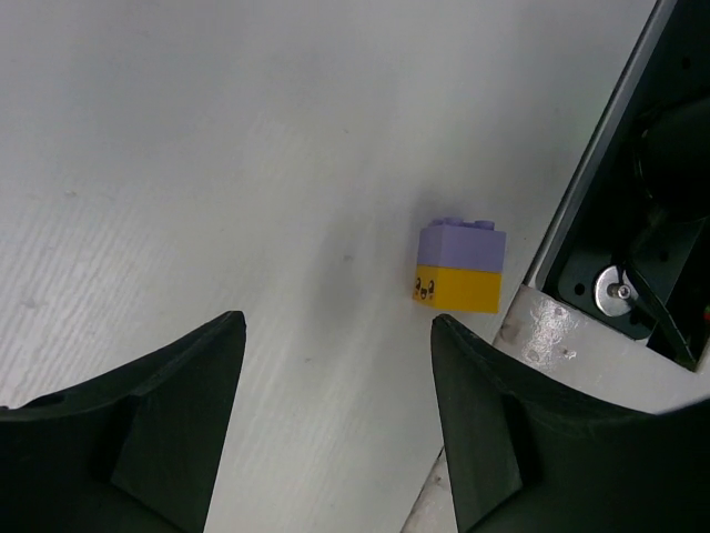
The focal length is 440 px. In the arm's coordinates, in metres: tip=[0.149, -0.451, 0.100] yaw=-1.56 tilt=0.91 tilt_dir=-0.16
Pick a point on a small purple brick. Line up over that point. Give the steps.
Small purple brick: pixel (452, 243)
Where the gripper would land: (310, 307)
Error right in the image ≈ 0.060 m
Error up in the image ≈ 0.031 m
Image right, in the arm's axes = (cos(yaw), sin(yaw)) = (cos(-1.56), sin(-1.56)) = (0.011, -1.000)
Image up, in the arm's axes = (-sin(yaw), cos(yaw)) = (1.000, 0.011)
Move = error right × image right + error up × image up = 0.060 × (0.011, -1.000) + 0.031 × (1.000, 0.011) = (0.032, -0.060) m
New position = tip + move = (0.149, -0.451) + (0.032, -0.060) = (0.181, -0.511) m
Distance to move = √(0.032² + (-0.060)²) = 0.068 m
Lined up to begin with (within 0.02 m)? 0.068 ≥ 0.02, so no
